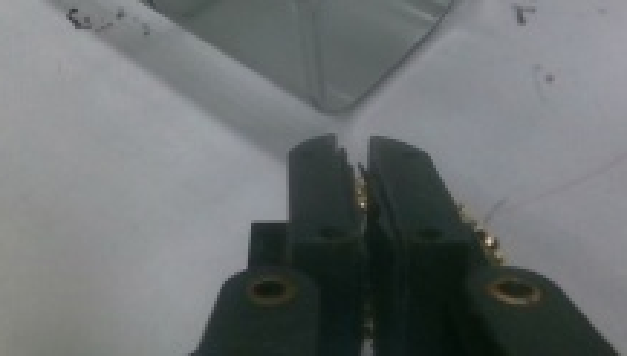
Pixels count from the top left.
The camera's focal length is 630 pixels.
| point [463, 322] observed depth | 70 millimeters |
| point [420, 325] camera depth | 77 millimeters |
| point [171, 91] distance from lens | 167 millimeters |
